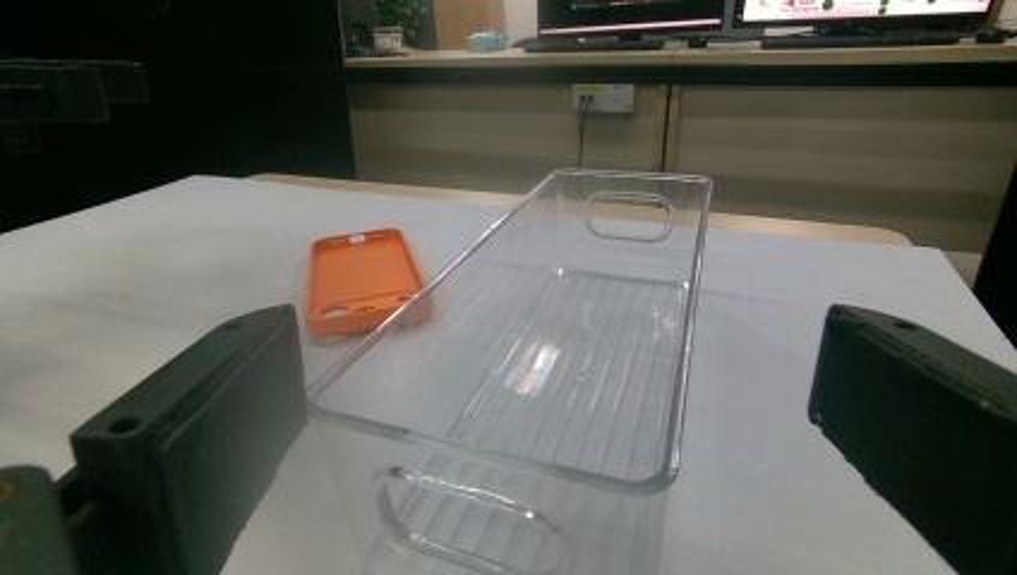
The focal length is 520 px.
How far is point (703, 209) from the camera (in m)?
0.27
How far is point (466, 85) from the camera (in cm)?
155.0
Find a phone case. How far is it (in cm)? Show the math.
Location: (365, 279)
Edges: (308, 290), (420, 273)
Span in pixels = √((420 - 308)² + (290 - 273)²) = 113 px
Physical span ≈ 7.7 cm
Distance from the camera = focal length · physical span / span in pixels = 520 · 7.7 / 113 = 35.4 cm
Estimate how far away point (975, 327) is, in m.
0.29
